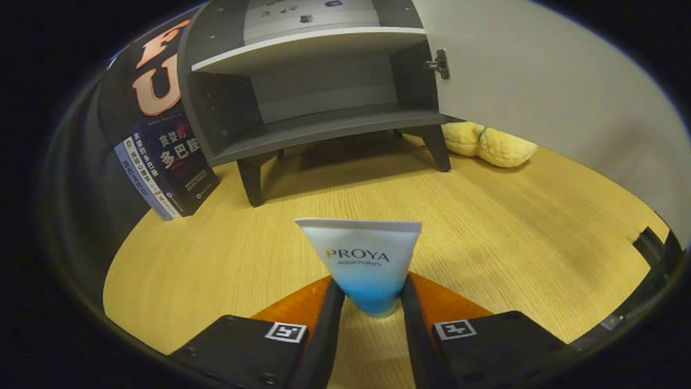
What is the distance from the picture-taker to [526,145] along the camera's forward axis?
286 millimetres

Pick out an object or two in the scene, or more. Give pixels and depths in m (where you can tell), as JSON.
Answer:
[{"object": "dark grey cabinet", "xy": [317, 82]}, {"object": "cosmetic tube", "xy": [365, 258], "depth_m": 0.099}, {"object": "yellow plush toy", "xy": [491, 144]}, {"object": "white-edged shelf", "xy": [310, 43]}, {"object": "metal hinge", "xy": [440, 64], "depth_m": 0.272}, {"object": "wooden table", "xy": [510, 220]}]

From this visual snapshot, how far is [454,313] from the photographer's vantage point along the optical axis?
0.282ft

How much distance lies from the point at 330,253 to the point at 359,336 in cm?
11.7

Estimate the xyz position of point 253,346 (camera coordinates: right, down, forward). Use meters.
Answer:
(-0.037, 0.063, 0.060)

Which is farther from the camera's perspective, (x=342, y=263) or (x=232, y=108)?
(x=232, y=108)

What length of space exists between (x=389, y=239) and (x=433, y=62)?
0.344 m

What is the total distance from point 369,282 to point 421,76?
0.457 meters

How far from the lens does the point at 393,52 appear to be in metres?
0.443

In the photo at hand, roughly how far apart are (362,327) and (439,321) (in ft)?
0.344

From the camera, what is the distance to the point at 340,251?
9.9cm

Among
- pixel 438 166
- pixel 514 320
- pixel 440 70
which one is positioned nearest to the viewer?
pixel 514 320

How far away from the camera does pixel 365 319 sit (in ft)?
0.547

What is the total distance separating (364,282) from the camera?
0.365 ft

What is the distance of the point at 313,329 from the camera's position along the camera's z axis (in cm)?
8.3

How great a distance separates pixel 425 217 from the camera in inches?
10.87

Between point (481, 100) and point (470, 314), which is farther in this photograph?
point (481, 100)

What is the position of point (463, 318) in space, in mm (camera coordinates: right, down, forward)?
(53, 66, 79)
